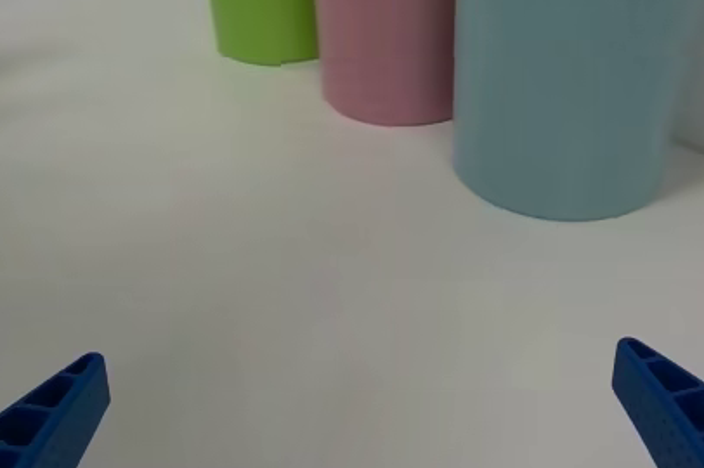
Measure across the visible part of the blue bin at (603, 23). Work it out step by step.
Actual size ≈ 14.5 cm
Edges: (457, 22), (696, 24)
Apparent size = √((696 - 457)² + (24 - 22)²) = 239 px
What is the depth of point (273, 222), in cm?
46.4
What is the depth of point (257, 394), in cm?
34.0
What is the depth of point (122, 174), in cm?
52.5
